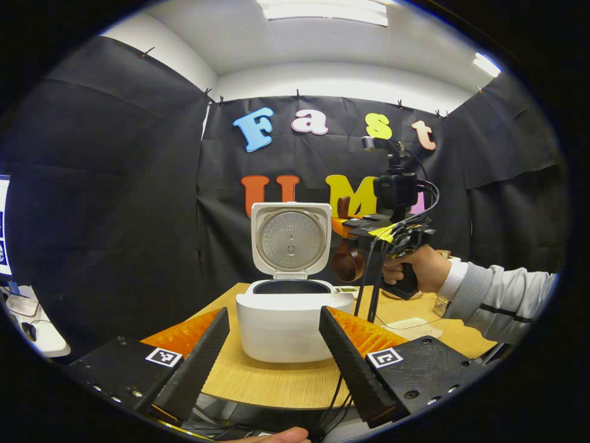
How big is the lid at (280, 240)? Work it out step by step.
Real size ≈ 23.3 cm
Opposite edges: (251, 241), (329, 239)
Size in pixels = √((329 - 251)² + (241 - 239)²) = 78 px
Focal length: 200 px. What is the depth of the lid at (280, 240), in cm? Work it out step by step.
Distance from the camera = focal length · real size / size in pixels = 200 · 23.3 / 78 = 59.7 cm
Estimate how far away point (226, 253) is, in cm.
112.6
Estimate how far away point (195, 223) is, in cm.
106.9
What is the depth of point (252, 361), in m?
0.33
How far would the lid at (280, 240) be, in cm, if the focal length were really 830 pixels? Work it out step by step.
Distance from the camera = focal length · real size / size in pixels = 830 · 23.3 / 78 = 247.9 cm
